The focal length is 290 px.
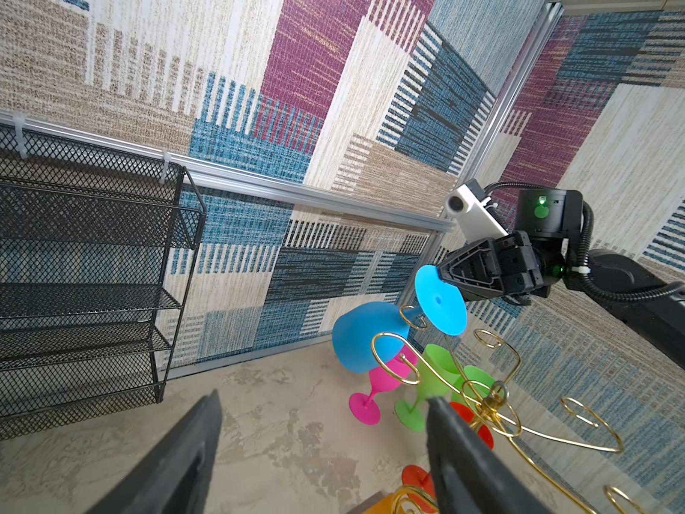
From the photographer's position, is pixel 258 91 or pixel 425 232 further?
pixel 425 232

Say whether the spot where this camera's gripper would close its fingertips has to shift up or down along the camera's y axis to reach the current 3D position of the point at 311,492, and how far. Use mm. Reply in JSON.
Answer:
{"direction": "down", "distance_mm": 305}

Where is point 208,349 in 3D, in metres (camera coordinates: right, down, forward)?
(-0.292, 0.185, 0.607)

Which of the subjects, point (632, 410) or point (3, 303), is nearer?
point (3, 303)

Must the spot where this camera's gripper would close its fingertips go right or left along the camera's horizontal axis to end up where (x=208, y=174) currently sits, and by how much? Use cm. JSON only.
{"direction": "left", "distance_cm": 18.7}

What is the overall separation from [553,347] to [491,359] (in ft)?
0.516

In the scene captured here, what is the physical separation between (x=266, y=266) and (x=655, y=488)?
2.983 ft

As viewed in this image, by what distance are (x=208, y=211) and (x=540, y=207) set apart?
0.493 metres

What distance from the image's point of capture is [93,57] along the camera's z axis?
11.55 inches

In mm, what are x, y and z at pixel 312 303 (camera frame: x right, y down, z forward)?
(-83, 113, 765)

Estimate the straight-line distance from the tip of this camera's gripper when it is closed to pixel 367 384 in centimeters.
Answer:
68.8

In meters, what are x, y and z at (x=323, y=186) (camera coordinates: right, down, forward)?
(-0.042, -0.139, 0.593)

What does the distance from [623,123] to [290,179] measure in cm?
74.6

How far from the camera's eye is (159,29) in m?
0.316

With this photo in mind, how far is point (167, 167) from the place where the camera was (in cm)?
35.3

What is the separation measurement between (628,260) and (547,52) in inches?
27.09

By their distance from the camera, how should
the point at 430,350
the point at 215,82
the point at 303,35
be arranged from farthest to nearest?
the point at 430,350, the point at 303,35, the point at 215,82

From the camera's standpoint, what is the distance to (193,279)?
0.516 m

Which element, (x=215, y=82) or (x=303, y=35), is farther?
(x=303, y=35)

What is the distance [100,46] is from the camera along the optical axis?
29.2 centimetres

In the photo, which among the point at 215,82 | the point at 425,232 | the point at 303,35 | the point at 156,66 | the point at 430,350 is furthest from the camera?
the point at 425,232

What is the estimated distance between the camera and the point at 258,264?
1.945 ft

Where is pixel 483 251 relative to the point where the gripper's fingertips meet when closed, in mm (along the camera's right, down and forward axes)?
(177, -56, 266)

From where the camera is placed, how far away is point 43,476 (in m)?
0.346

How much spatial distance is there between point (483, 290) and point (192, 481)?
0.344 metres

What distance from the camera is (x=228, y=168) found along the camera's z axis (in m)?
0.418

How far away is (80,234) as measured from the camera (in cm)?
33.6
